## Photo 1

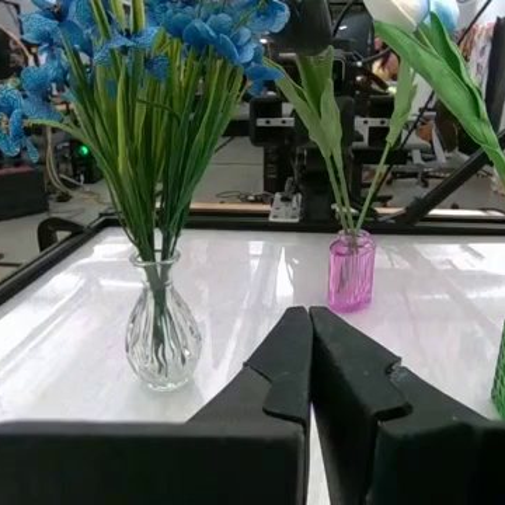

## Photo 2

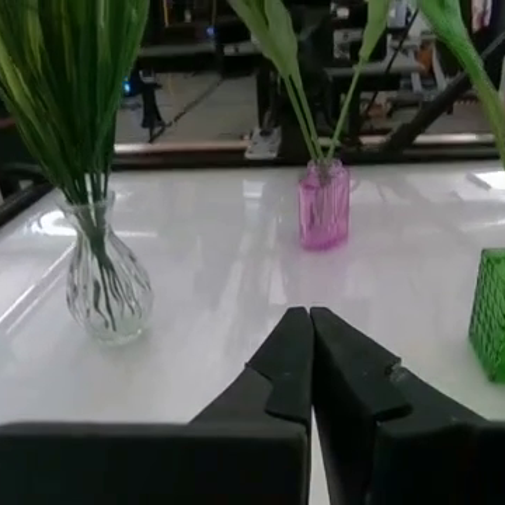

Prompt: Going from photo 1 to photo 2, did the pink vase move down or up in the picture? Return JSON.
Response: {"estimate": "up"}

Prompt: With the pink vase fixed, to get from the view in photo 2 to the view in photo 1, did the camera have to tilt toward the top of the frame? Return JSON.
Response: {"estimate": "yes"}

